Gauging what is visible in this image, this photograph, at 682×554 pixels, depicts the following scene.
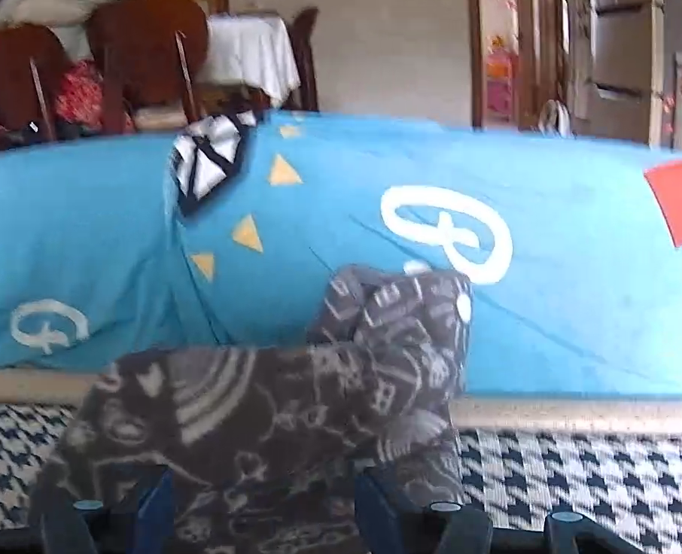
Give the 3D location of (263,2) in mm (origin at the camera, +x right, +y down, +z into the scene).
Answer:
(-483, -1974, 3652)

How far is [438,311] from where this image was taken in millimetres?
325

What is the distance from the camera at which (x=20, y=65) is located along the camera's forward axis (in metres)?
1.331

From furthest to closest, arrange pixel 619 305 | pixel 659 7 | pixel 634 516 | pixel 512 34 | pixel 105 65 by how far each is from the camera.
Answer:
pixel 512 34
pixel 659 7
pixel 105 65
pixel 619 305
pixel 634 516

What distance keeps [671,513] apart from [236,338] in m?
0.287

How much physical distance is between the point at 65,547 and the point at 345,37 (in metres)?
4.020

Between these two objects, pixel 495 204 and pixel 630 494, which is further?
pixel 495 204

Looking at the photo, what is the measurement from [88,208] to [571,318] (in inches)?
13.12

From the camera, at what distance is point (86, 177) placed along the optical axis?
1.198 feet

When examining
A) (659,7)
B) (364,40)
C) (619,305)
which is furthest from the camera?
(364,40)

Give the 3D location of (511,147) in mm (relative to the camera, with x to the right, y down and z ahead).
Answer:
(112, -85, 349)

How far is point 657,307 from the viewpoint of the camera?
0.337m

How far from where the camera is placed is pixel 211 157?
1.177 ft

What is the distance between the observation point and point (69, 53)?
4.661 feet

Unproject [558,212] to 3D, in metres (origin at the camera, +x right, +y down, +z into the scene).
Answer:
(0.140, -0.043, 0.339)

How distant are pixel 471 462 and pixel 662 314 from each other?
0.171 metres

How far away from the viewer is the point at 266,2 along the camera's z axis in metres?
3.649

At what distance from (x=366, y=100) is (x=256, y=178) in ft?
12.109

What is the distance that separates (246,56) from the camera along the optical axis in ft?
5.583

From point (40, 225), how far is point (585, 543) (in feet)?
1.299

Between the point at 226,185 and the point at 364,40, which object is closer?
the point at 226,185

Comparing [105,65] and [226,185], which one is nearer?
[226,185]

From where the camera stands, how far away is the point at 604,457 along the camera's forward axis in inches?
11.73
